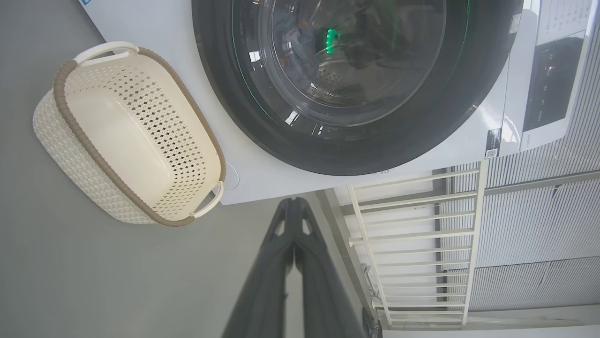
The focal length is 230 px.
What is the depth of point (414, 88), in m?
0.369
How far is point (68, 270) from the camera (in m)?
0.324
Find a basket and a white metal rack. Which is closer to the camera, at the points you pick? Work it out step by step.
Basket: at (126, 136), depth ≈ 45.7 cm
White metal rack: at (412, 237), depth ≈ 176.7 cm
Depths: 45.7 < 176.7
Closer: basket
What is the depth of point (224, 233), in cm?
65.9
